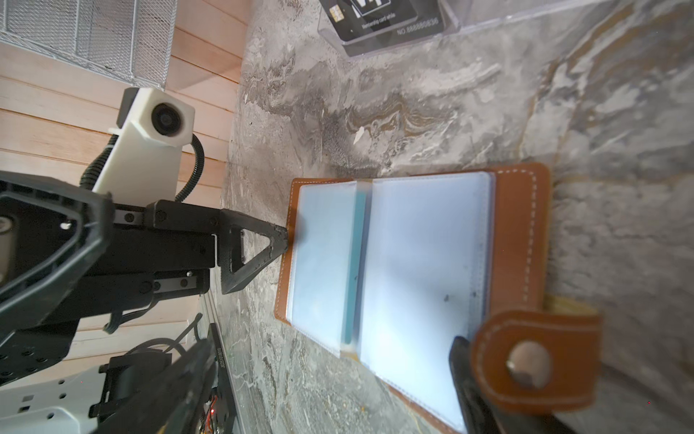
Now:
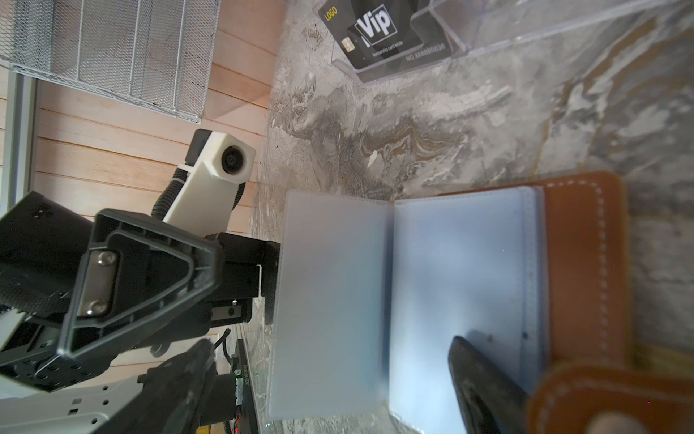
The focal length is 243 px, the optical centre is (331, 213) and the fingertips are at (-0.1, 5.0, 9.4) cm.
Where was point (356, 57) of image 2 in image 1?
[344, 28]
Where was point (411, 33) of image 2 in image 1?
[405, 5]
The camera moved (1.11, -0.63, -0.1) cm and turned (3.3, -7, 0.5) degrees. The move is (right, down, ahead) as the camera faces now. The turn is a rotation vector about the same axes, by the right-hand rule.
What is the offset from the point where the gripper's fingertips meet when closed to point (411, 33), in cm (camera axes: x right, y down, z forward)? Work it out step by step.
In image 1: (405, 5)
Lens distortion: small
With the camera's turn undone = (405, 5) rotated by (-3.3, 7, -0.5) degrees = (433, 19)
Disparity in x = 433 - 411 = 22 px
Pixels from centre = 433 - 331 = 102 px
Depth = (focal length · move right - pixels from centre · move ahead) / disparity = (243 · 1.11 - 102 · (-0.1)) / 22 = (269.73 - (-10.2)) / 22 = 279.93 / 22 = 12.7 cm
Right of the camera ≈ 4.3 cm
Down from the camera ≈ -8.8 cm
Offset = (right, down, depth) - fingertips = (4.3, -8.8, 12.7) - (-0.1, 5.0, 9.4) = (4.4, -13.8, 3.3) cm
If I closed now, would that point be between the fingertips? no
